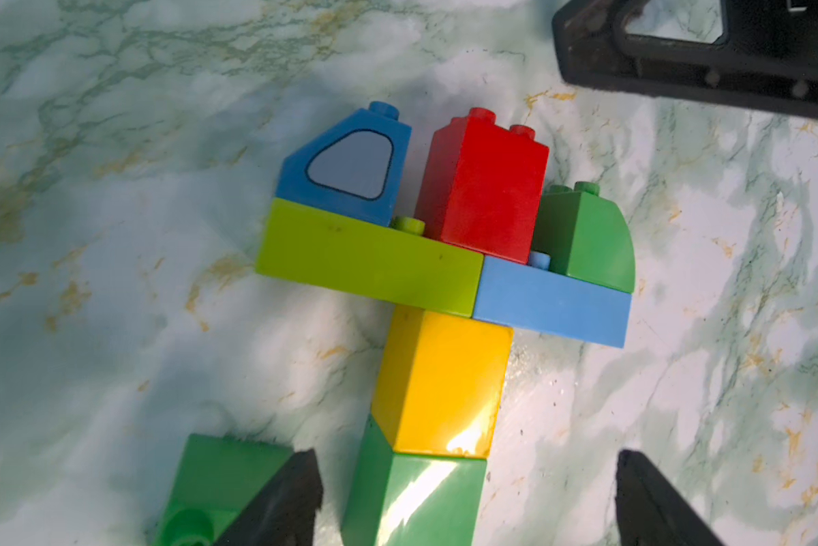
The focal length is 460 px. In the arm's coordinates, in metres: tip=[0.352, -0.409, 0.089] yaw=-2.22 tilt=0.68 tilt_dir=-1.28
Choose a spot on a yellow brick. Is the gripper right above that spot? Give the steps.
Yellow brick: pixel (440, 383)
Going straight down, the gripper lands at: (387, 405)
Error right in the image ≈ 0.016 m
Error up in the image ≈ 0.006 m
Image right, in the arm's axes = (cos(yaw), sin(yaw)) = (cos(-2.22), sin(-2.22)) = (-0.605, -0.797)
Image up, in the arm's axes = (-sin(yaw), cos(yaw)) = (0.797, -0.605)
Move = error right · image right + error up · image up = 0.016 · (-0.605, -0.797) + 0.006 · (0.797, -0.605) = (-0.005, -0.016) m
New position = tip + move = (0.352, -0.409) + (-0.005, -0.016) = (0.347, -0.425) m
Length of the move = √((-0.005)² + (-0.016)²) = 0.017 m
Lined up (within 0.02 m)? 0.017 < 0.02, so yes
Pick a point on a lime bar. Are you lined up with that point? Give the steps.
Lime bar: pixel (364, 259)
Going straight down, the gripper lands at: (387, 405)
Error right in the image ≈ -0.009 m
Error up in the image ≈ 0.042 m
Image right, in the arm's axes = (cos(yaw), sin(yaw)) = (cos(-2.22), sin(-2.22)) = (-0.605, -0.797)
Image up, in the arm's axes = (-sin(yaw), cos(yaw)) = (0.797, -0.605)
Move = error right · image right + error up · image up = -0.009 · (-0.605, -0.797) + 0.042 · (0.797, -0.605) = (0.039, -0.018) m
New position = tip + move = (0.352, -0.409) + (0.039, -0.018) = (0.391, -0.427) m
Length of the move = √(0.039² + (-0.018)²) = 0.043 m
Lined up (within 0.02 m)? 0.043 ≥ 0.02, so no
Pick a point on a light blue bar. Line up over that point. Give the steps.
Light blue bar: pixel (554, 304)
Going straight down, the gripper lands at: (387, 405)
Error right in the image ≈ 0.057 m
Error up in the image ≈ 0.027 m
Image right, in the arm's axes = (cos(yaw), sin(yaw)) = (cos(-2.22), sin(-2.22)) = (-0.605, -0.797)
Image up, in the arm's axes = (-sin(yaw), cos(yaw)) = (0.797, -0.605)
Move = error right · image right + error up · image up = 0.057 · (-0.605, -0.797) + 0.027 · (0.797, -0.605) = (-0.013, -0.062) m
New position = tip + move = (0.352, -0.409) + (-0.013, -0.062) = (0.339, -0.471) m
Length of the move = √((-0.013)² + (-0.062)²) = 0.063 m
Lined up before moving (within 0.02 m)? 0.063 ≥ 0.02, so no
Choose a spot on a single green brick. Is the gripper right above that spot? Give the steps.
Single green brick: pixel (208, 512)
Going straight down, the gripper lands at: (387, 405)
Error right in the image ≈ -0.047 m
Error up in the image ≈ -0.011 m
Image right, in the arm's axes = (cos(yaw), sin(yaw)) = (cos(-2.22), sin(-2.22)) = (-0.605, -0.797)
Image up, in the arm's axes = (-sin(yaw), cos(yaw)) = (0.797, -0.605)
Move = error right · image right + error up · image up = -0.047 · (-0.605, -0.797) + (-0.011) · (0.797, -0.605) = (0.020, 0.044) m
New position = tip + move = (0.352, -0.409) + (0.020, 0.044) = (0.372, -0.365) m
Length of the move = √(0.020² + 0.044²) = 0.048 m
Lined up (within 0.02 m)? 0.048 ≥ 0.02, so no
